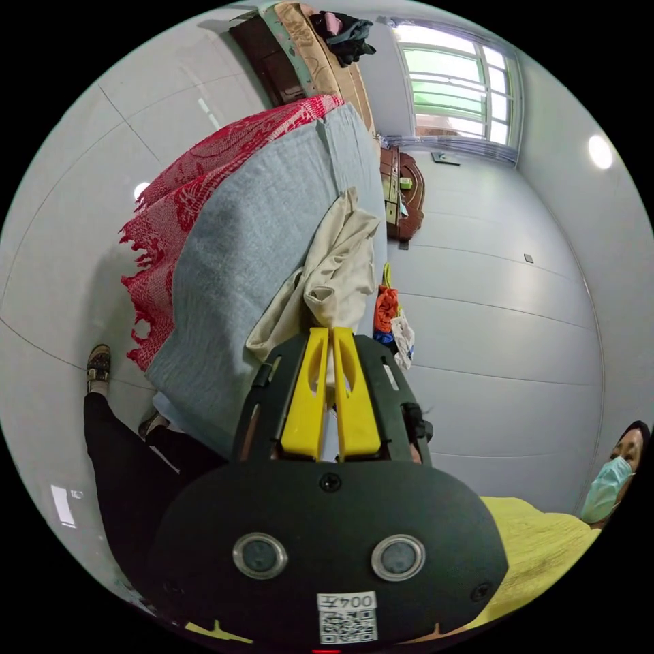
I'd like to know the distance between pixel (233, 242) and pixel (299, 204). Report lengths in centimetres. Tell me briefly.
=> The estimated distance from pixel (299, 204) to pixel (233, 242) is 12.1 cm.
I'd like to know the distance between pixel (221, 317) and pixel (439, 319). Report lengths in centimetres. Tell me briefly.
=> The estimated distance from pixel (439, 319) to pixel (221, 317) is 147.7 cm.
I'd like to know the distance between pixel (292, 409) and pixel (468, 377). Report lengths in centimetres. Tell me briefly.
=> The estimated distance from pixel (468, 377) to pixel (292, 409) is 146.2 cm.
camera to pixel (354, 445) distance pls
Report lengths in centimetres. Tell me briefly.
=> Looking through the camera, pixel (354, 445) is about 6.1 cm away.
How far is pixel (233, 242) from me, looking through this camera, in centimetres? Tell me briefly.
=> From the viewpoint of this photo, pixel (233, 242) is 13.4 cm away.
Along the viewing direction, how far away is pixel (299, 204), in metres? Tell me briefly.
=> In camera coordinates, pixel (299, 204) has a depth of 0.207 m.
